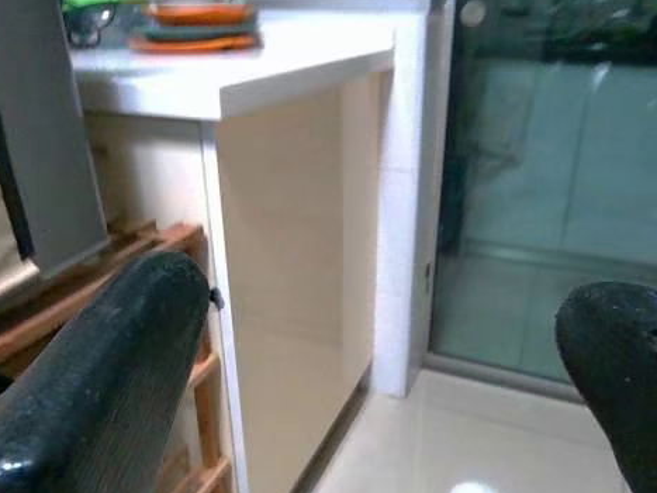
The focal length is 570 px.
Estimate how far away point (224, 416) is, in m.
0.75
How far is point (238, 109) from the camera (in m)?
0.59
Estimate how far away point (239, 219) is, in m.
0.67
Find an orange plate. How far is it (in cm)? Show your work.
Position in the image: (169, 13)
Edges: (147, 14), (252, 14)
Size in the image = 252 − 147 = 105 px
Real size ≈ 16.3 cm
Distance from the camera = focal length × real size ÷ size in the image = 570 × 16.3 ÷ 105 = 88.5 cm
